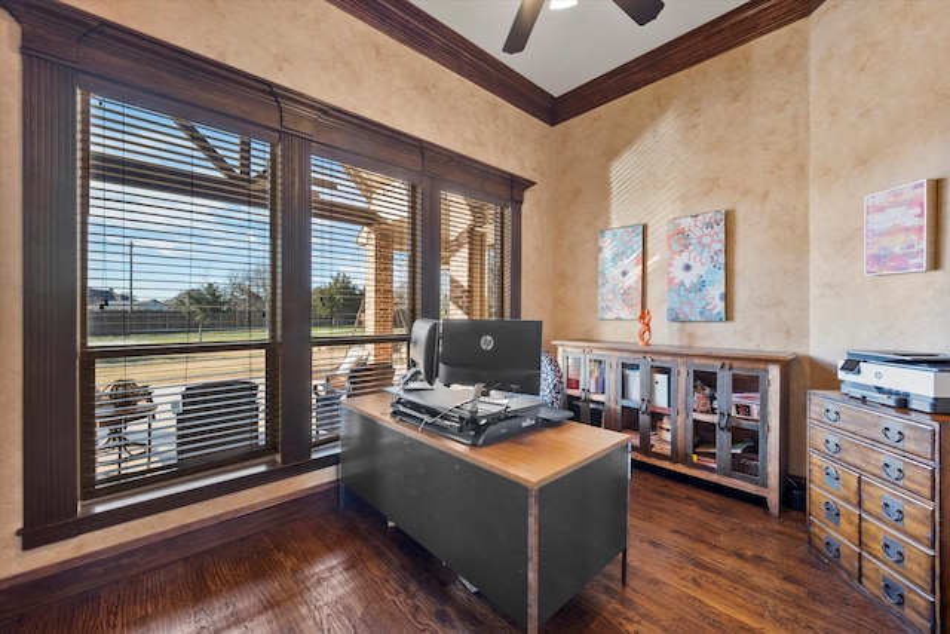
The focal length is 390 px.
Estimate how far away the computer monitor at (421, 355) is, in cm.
210.2
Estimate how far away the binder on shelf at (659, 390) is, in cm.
297.3
